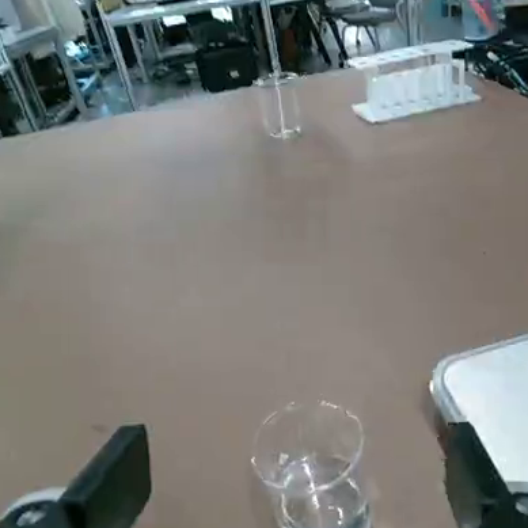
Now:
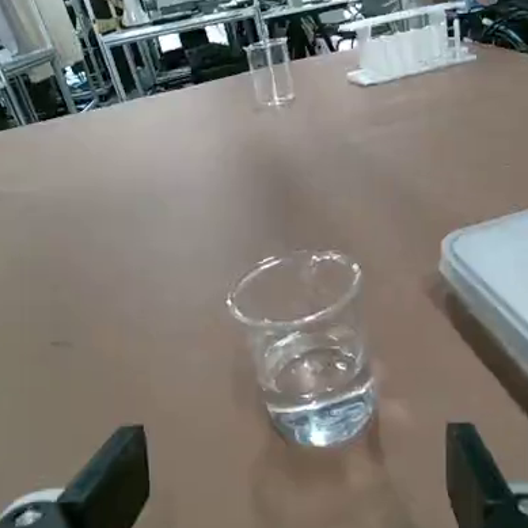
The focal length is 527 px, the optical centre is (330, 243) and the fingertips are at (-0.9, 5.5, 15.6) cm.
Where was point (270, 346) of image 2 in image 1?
[283, 475]
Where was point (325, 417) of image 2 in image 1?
out of view
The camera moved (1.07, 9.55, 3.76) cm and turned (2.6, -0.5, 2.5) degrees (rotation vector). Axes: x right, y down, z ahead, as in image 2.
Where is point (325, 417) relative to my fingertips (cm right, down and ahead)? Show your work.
Same point in image 1: out of view, so can't triangulate
Depth by eye ≈ 22.9 cm
Right of the camera = (x - centre x) * depth / focal length = (325 - 330) * 22.9 / 527 = -0.2 cm
Down from the camera = (y - centre y) * depth / focal length = (417 - 243) * 22.9 / 527 = 7.6 cm
From the fingertips = (right, down, depth) - fingertips = (-0.2, 7.6, 22.9) - (-0.9, 5.5, 15.6) = (0.7, 2.1, 7.3) cm
Between the fingers? no
